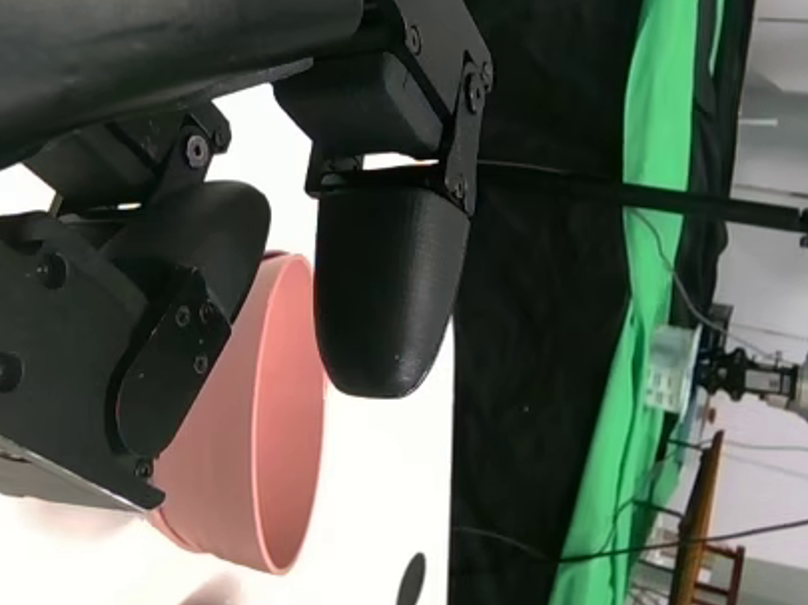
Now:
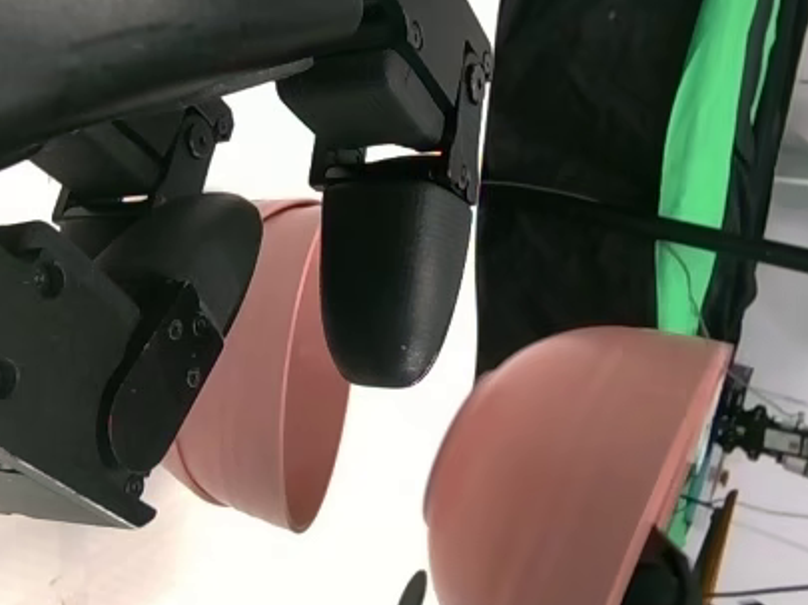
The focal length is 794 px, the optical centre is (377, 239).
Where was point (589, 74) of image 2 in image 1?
[544, 47]
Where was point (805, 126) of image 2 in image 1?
[766, 66]
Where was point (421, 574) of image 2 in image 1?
[419, 556]
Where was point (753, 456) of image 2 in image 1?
[735, 396]
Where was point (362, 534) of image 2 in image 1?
[355, 531]
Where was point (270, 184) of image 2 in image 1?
hidden
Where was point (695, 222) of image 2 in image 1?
[659, 186]
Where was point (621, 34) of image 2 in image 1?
[573, 5]
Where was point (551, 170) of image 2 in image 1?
[515, 144]
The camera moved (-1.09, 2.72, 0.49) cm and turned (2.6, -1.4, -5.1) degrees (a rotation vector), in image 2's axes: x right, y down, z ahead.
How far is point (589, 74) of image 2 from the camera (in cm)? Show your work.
Same point in image 1: (544, 47)
Lens distortion: small
Without the rotation = (544, 47) rotated by (-2.6, 1.4, 5.1) degrees = (577, 100)
Parallax in y = 100 - 74 = 26 px
Pixels from centre = 100 - 239 = -139 px
Depth = (focal length * move down - pixels from centre * move ahead) / parallax = (794 * 2.72 - (-139) * 0.49) / 26 = (2159.68 - (-68.11)) / 26 = 2227.79 / 26 = 85.7 cm
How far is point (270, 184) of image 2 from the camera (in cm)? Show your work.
Same point in image 1: hidden, so can't triangulate
Depth ~ 37.3 cm
